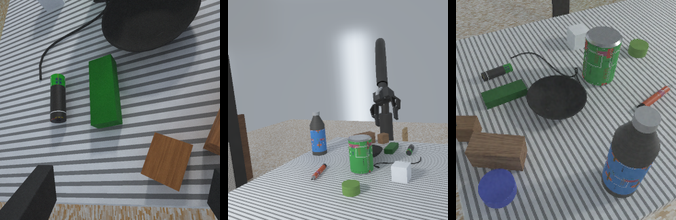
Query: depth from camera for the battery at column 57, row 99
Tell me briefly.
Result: Somewhere near 22.6 centimetres.
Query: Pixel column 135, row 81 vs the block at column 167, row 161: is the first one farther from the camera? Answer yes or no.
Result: yes
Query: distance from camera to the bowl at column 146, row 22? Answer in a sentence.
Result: That's 22.3 centimetres.
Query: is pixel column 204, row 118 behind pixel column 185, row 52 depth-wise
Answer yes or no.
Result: no
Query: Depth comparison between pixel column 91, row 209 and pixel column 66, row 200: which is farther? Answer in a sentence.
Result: That would be pixel column 91, row 209.
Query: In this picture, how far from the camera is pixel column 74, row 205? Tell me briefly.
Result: 110.0 centimetres, roughly.
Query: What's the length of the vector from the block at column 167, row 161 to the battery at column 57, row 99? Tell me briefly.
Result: About 16.1 centimetres.
